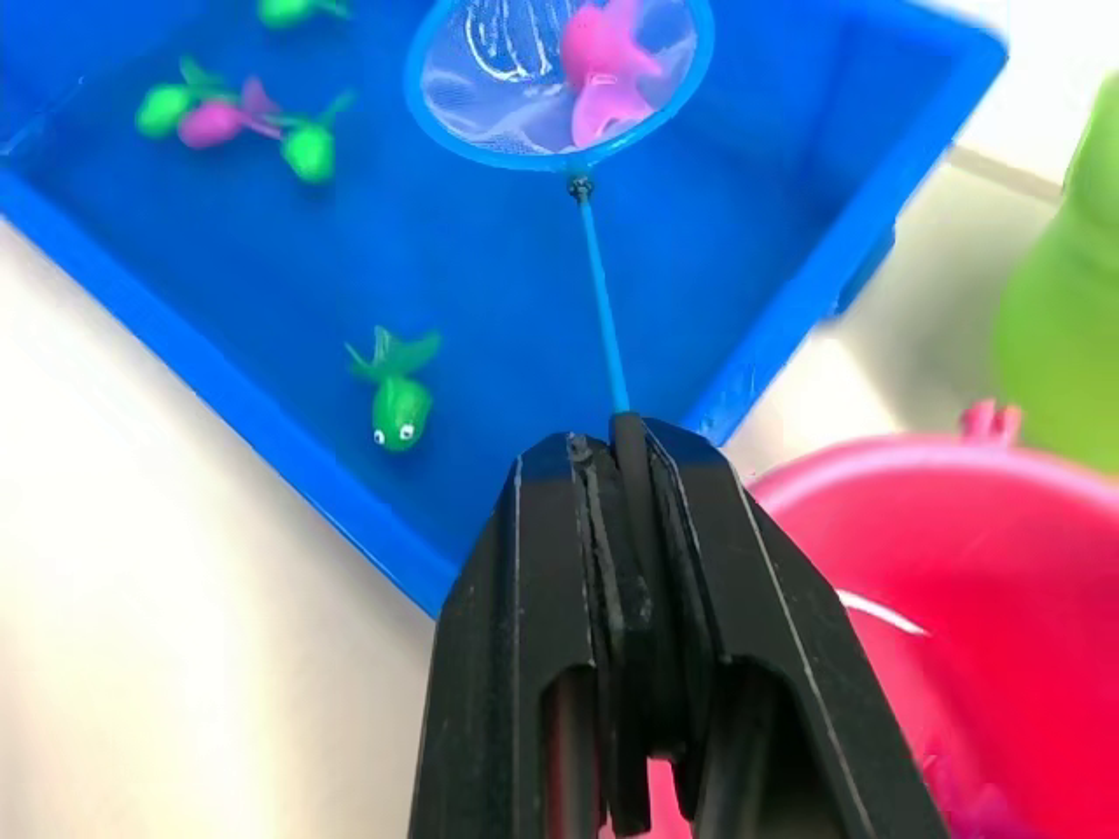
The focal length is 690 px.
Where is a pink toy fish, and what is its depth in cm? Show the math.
Location: (604, 60)
Opposite edges: (567, 77), (657, 63)
Span in pixels = √((657 − 567)² + (77 − 63)²) = 91 px
Physical span ≈ 2.2 cm
Depth = focal length × physical span ÷ span in pixels = 690 × 2.2 ÷ 91 = 16.7 cm
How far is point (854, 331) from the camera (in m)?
0.221
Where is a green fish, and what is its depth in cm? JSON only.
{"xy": [403, 402], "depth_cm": 21.9}
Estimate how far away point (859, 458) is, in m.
0.130
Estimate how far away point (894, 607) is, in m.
0.173
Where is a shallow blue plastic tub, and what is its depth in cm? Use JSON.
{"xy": [841, 91], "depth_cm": 20.6}
